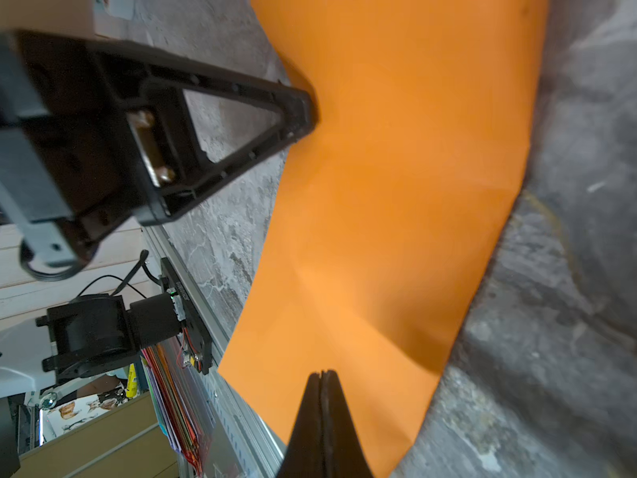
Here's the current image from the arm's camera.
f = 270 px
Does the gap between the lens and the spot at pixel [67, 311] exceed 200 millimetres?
yes
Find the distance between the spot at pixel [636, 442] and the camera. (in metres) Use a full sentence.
Measured from the camera, the spot at pixel [636, 442] is 0.064 metres away.
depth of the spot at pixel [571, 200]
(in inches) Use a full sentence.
Measured from the camera, the spot at pixel [571, 200] is 2.5 inches away.
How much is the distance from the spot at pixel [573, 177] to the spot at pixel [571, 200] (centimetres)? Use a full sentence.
The straight-line distance between the spot at pixel [573, 177] and the spot at pixel [571, 200] is 0.5 centimetres.
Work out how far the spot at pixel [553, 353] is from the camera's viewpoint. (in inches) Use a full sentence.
The camera sees the spot at pixel [553, 353] at a depth of 2.9 inches.
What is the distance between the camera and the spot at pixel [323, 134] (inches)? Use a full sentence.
The spot at pixel [323, 134] appears at a camera distance of 4.7 inches.
